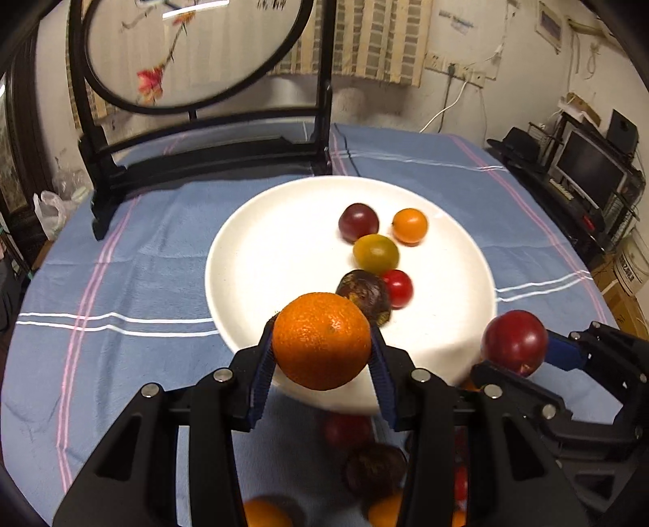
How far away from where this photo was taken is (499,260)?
253 millimetres

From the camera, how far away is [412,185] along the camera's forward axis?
1.152ft

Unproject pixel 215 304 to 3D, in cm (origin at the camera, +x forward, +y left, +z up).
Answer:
(16.2, 7.4, -2.7)

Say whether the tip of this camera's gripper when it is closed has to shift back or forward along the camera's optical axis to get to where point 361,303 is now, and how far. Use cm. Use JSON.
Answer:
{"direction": "forward", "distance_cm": 4.2}

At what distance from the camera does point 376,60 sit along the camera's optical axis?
59.3 centimetres

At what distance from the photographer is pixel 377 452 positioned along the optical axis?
0.12m

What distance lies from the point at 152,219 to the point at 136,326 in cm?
15.5

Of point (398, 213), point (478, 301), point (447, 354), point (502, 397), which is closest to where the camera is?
point (502, 397)

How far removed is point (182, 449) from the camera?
0.12 meters

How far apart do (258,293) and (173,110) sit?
255 millimetres

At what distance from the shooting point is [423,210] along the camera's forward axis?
0.872 ft

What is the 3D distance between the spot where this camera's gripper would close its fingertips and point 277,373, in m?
0.04

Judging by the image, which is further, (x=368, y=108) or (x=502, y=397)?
(x=368, y=108)

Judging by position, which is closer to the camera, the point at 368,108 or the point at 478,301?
the point at 478,301

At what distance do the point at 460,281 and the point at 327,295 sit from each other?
0.17 meters

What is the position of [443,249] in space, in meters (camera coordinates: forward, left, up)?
(0.245, -0.132, 0.019)

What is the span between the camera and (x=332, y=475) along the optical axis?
0.392 ft

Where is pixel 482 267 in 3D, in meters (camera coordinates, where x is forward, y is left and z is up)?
(0.206, -0.156, -0.001)

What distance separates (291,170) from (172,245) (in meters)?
0.20

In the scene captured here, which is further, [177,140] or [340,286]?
[177,140]

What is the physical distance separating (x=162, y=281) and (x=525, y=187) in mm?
1272

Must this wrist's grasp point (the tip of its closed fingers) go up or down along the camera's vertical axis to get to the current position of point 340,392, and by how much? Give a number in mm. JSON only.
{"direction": "down", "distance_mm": 44}

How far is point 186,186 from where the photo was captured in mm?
309

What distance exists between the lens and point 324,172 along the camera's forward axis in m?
0.30

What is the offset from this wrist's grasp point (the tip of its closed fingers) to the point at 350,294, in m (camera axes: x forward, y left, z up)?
(0.047, -0.021, 0.014)

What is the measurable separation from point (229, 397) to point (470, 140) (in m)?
1.36

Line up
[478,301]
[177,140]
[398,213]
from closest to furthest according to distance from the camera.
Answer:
[478,301] < [398,213] < [177,140]
